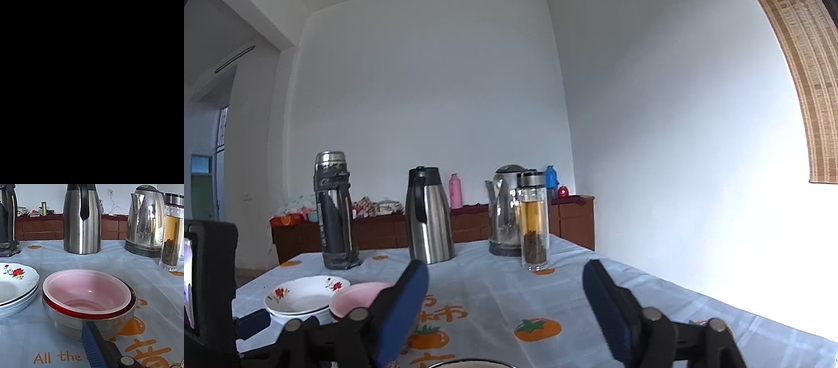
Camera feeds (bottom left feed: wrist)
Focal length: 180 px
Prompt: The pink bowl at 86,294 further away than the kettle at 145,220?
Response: No

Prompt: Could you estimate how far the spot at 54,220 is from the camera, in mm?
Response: 2108 mm

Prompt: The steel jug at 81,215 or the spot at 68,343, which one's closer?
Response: The spot at 68,343

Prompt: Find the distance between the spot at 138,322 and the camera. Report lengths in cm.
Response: 27.7 cm

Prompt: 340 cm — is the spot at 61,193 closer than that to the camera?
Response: Yes

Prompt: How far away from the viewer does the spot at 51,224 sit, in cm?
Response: 211.7 cm

